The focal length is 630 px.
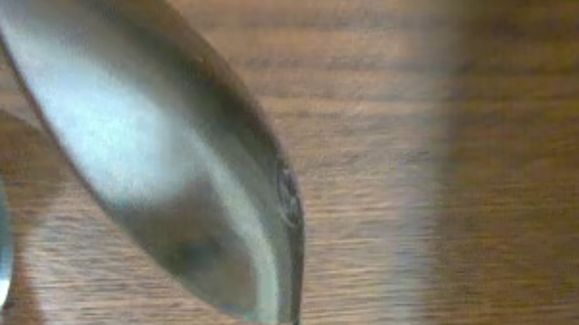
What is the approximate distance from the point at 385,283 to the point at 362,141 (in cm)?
3.8

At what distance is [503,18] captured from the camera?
11.7 centimetres

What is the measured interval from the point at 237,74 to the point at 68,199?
4.4 centimetres

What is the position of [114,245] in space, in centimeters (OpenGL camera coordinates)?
(-3.7, -1.8, -13.5)

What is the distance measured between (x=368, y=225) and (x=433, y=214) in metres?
0.015

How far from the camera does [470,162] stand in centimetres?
13.2

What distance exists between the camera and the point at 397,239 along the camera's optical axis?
0.139 m

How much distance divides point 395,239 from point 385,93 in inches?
1.39

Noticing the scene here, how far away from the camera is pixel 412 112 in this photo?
0.411 ft

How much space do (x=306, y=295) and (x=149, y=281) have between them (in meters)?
0.036

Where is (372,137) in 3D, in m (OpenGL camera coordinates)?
(0.017, 0.005, -0.127)

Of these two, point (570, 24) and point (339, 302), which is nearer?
point (570, 24)

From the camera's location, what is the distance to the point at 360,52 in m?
0.119

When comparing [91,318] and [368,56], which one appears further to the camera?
[91,318]

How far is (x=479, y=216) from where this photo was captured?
13.8 centimetres

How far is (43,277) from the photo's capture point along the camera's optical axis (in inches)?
5.43

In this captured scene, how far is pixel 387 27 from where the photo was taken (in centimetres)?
11.7

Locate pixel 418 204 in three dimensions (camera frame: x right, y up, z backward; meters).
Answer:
(0.028, -0.009, -0.136)

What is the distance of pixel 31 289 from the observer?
0.139 metres

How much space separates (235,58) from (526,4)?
2.20 inches

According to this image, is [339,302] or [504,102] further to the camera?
[339,302]
